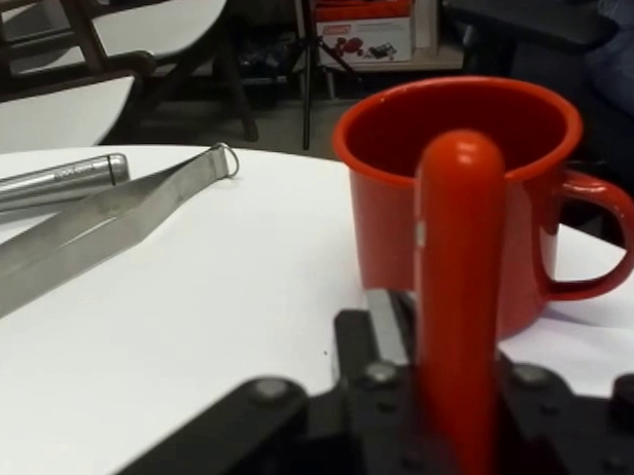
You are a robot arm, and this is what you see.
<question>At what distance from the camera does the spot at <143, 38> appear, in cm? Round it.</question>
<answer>about 187 centimeters</answer>
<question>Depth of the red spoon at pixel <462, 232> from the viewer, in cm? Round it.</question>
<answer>about 11 centimeters</answer>
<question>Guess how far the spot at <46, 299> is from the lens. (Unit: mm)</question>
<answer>about 375 millimeters</answer>
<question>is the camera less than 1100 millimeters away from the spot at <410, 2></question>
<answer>no</answer>
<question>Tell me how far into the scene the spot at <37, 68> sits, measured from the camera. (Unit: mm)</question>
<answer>about 1640 millimeters</answer>
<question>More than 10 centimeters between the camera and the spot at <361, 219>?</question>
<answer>yes</answer>
